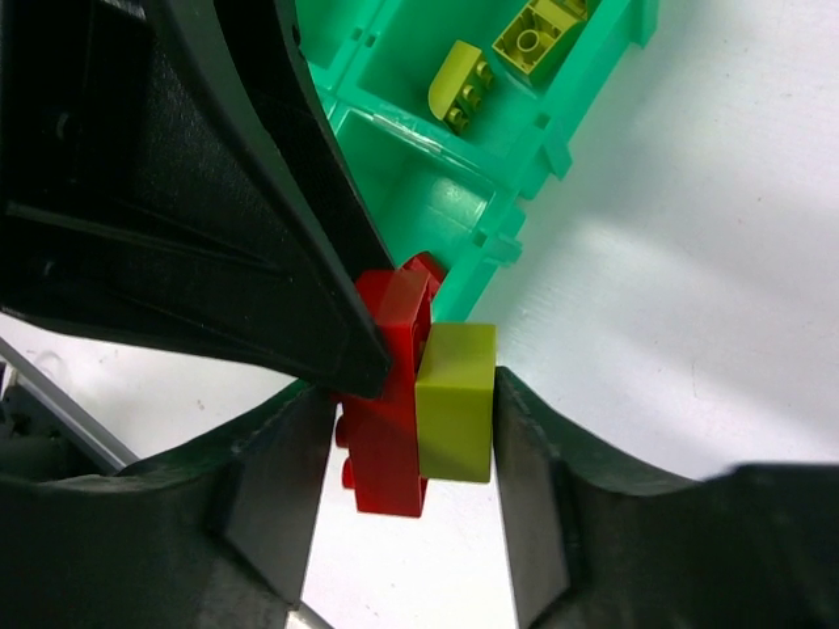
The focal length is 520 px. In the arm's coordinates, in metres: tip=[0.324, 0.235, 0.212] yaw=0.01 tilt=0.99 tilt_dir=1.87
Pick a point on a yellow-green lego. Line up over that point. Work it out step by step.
Yellow-green lego: pixel (455, 379)
Spot straight below the gripper: (411, 375)
Error right in the image ≈ 0.019 m
Error up in the image ≈ 0.000 m
Image right, in the arm's axes = (cos(yaw), sin(yaw)) = (cos(0.01), sin(0.01)) = (1.000, 0.010)
Image up, in the arm's axes = (-sin(yaw), cos(yaw)) = (-0.010, 1.000)
Move = error right × image right + error up × image up = 0.019 × (1.000, 0.010) + 0.000 × (-0.010, 1.000) = (0.019, 0.000) m
Goal = tip + move = (0.324, 0.235) + (0.019, 0.000) = (0.343, 0.235) m
Length of the move = √(0.019² + 0.000²) = 0.019 m
Already lined up (within 0.02 m)? 0.019 < 0.02, so yes
